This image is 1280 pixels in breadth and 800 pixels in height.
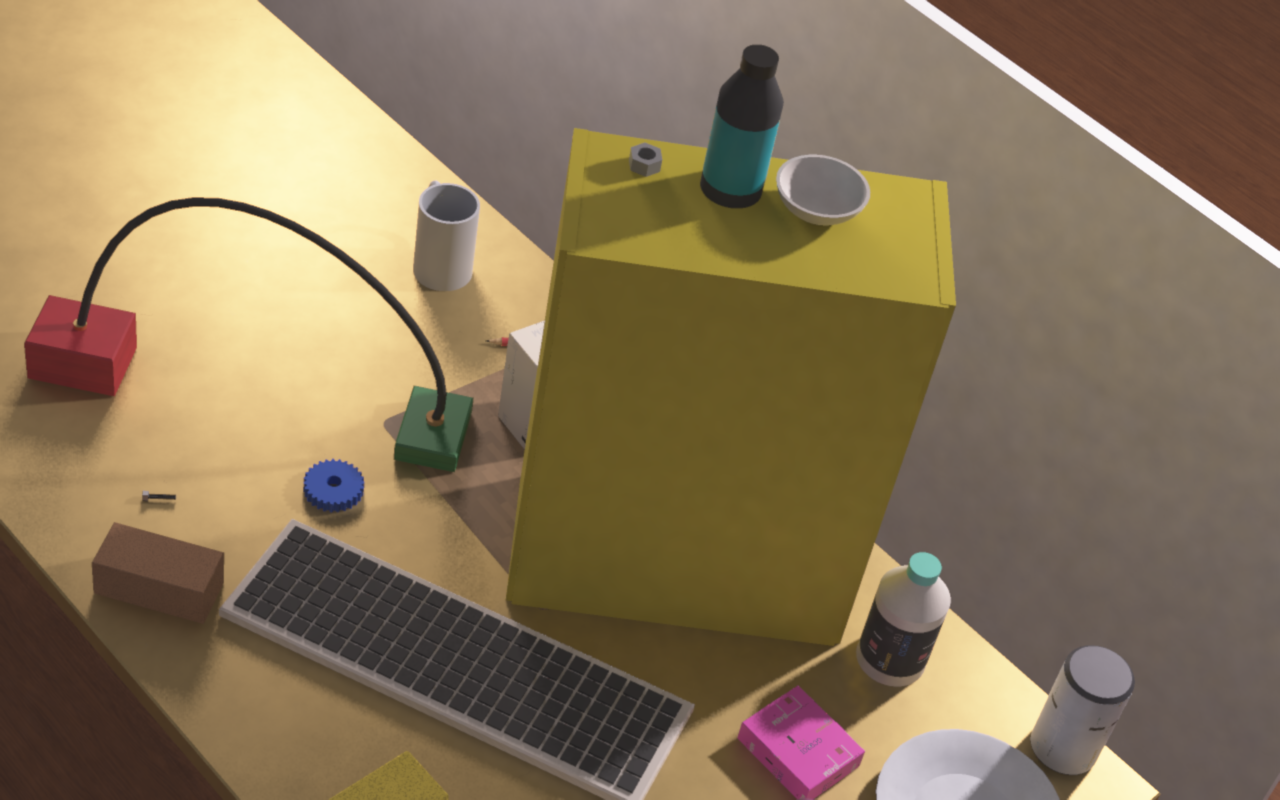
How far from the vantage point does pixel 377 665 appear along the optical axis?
6.479 ft

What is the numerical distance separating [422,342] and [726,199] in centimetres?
42.0

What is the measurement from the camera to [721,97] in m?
1.747

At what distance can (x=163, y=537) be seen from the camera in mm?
2001

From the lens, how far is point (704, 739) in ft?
6.518

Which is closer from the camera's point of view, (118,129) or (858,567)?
(858,567)

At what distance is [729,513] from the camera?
1.954 m

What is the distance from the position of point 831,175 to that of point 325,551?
617 millimetres

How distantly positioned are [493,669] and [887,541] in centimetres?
88.9

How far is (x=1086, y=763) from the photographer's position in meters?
2.003

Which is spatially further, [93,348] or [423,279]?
[423,279]

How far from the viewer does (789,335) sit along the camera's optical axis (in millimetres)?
1789

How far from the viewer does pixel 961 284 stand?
2.446m

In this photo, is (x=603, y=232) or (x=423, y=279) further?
(x=423, y=279)

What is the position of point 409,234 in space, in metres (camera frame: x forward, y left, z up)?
(2.408, 0.260, 0.186)

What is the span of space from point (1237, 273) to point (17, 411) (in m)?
1.230

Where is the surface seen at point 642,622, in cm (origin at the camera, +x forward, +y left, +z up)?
(207.2, -0.2, -21.6)
